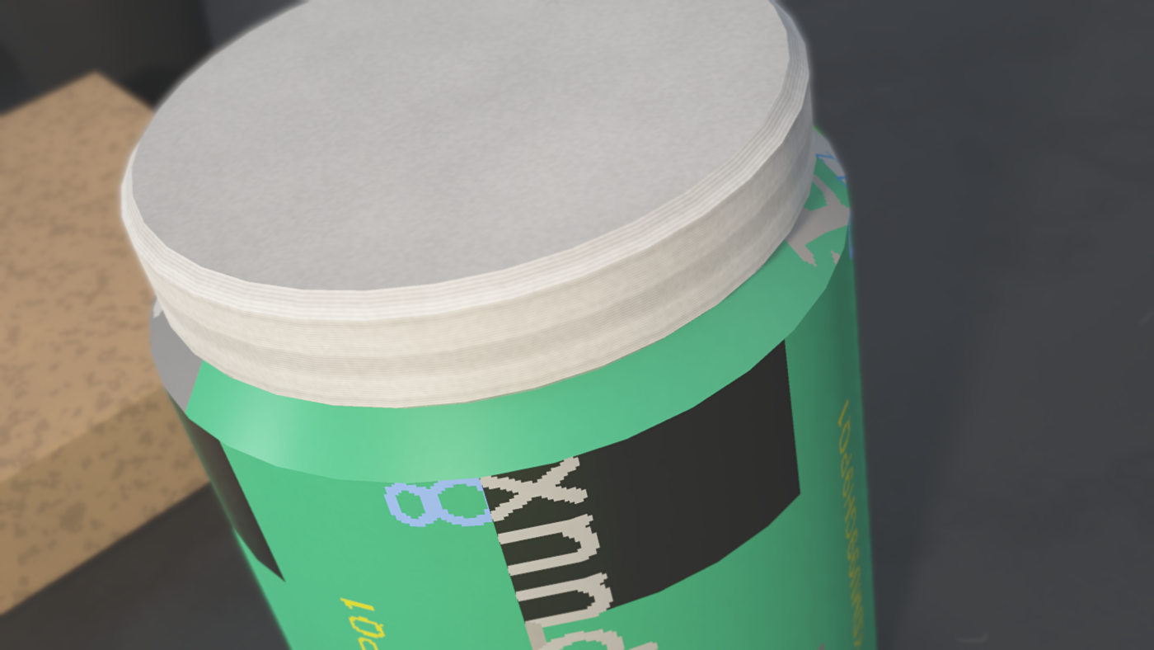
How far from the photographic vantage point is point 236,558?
256 millimetres

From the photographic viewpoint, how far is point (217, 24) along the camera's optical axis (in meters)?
0.45

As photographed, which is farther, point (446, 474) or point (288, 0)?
point (288, 0)

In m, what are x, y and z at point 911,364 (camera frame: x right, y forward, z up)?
(0.065, 0.265, -0.008)

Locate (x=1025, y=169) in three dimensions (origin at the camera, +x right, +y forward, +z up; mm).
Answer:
(102, 309, 35)

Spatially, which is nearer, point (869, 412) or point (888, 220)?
point (869, 412)

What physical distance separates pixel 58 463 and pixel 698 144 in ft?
0.54

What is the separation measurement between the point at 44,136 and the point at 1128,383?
10.39 inches

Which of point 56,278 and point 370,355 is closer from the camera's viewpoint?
point 370,355

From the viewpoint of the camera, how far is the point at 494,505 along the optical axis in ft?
0.44

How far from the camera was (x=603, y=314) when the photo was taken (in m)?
0.13

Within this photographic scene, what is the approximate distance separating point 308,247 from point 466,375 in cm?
2.1

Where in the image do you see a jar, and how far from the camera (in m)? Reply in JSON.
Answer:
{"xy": [517, 324], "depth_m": 0.126}

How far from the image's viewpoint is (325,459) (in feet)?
0.45

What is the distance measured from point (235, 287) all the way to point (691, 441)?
4.8 cm

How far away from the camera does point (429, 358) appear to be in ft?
0.42

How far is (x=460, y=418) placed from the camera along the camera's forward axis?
13.4cm

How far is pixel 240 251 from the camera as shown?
135mm
